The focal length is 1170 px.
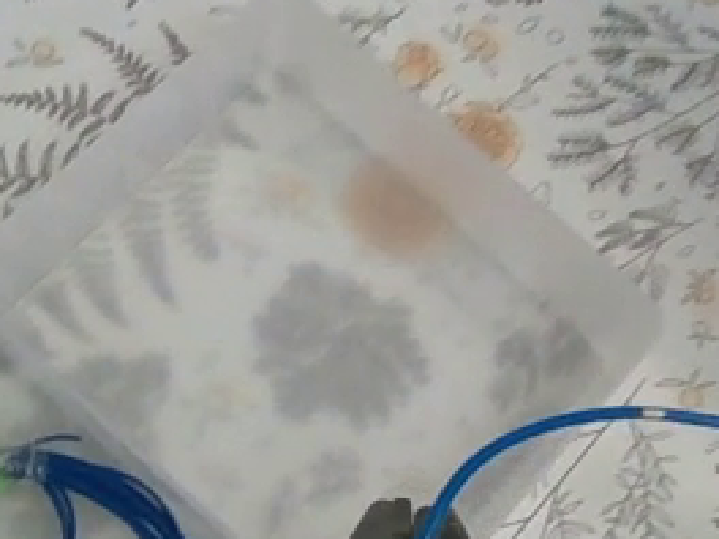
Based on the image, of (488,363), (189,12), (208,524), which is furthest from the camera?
(189,12)

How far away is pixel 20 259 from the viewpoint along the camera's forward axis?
0.399 m

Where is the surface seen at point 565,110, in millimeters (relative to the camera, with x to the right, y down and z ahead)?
(80, -61, 456)

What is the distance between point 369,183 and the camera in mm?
436

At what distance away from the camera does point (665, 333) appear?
43.0cm

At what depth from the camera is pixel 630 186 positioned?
44.8 cm

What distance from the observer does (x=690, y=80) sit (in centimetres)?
46.6

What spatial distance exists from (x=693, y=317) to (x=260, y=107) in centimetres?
17.9

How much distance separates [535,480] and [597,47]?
175mm

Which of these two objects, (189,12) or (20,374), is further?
(189,12)

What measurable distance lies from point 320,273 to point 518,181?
84 millimetres

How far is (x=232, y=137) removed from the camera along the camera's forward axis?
0.436 metres

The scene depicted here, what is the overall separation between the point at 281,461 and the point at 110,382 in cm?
6.4

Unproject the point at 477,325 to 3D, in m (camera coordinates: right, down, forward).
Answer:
(0.043, 0.021, 0.422)

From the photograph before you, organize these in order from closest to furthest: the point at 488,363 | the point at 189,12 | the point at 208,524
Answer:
the point at 208,524
the point at 488,363
the point at 189,12

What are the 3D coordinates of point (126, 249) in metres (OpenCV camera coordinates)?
(-0.081, -0.006, 0.417)

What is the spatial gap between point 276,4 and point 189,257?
0.103 meters

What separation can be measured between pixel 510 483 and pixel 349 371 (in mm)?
68

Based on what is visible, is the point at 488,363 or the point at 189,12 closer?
the point at 488,363

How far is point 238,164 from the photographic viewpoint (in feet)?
1.420

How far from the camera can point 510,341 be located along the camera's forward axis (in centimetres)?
42.1

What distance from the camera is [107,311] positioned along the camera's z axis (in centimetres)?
40.9

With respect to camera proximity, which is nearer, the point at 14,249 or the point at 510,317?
the point at 14,249
